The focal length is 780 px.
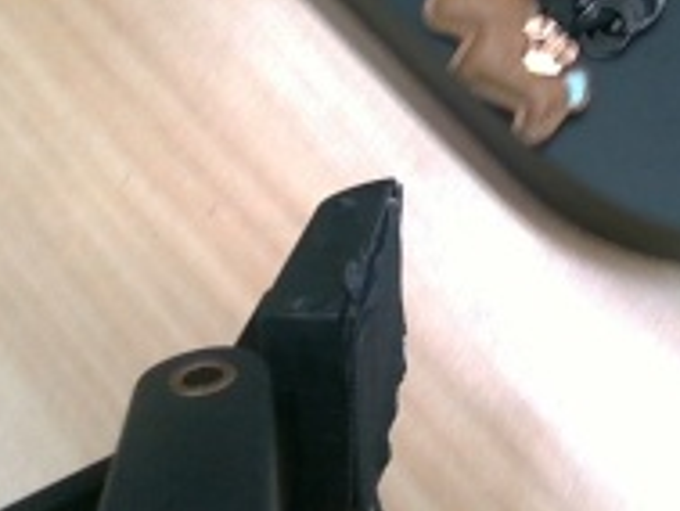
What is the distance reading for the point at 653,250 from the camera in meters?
0.193

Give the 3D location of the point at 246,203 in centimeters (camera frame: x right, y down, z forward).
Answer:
(-2.4, -1.5, 22.1)

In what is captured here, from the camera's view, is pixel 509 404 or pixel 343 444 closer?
pixel 343 444

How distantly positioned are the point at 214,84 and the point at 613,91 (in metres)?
0.115

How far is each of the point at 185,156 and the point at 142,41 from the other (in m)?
0.040

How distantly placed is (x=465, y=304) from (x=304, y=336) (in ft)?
0.444

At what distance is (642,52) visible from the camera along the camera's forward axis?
0.706 feet

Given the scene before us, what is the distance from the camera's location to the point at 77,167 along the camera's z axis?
23.0 centimetres

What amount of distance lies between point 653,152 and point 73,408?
0.166 m

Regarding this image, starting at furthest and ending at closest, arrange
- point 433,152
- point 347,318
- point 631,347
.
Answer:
1. point 433,152
2. point 631,347
3. point 347,318

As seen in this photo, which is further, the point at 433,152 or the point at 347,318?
the point at 433,152

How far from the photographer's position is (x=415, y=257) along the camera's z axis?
21.0 centimetres

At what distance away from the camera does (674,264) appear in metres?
0.199

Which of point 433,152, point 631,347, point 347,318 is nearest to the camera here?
point 347,318

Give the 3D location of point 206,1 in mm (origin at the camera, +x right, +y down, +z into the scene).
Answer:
(-39, -76, 240)

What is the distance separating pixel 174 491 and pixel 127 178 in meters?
0.177

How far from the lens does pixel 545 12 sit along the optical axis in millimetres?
222

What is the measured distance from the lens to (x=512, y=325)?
0.662ft

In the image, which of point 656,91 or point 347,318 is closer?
point 347,318

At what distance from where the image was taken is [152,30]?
239 mm

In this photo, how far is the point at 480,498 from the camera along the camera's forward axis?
192mm

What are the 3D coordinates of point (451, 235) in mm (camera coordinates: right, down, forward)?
(30, -5, 210)
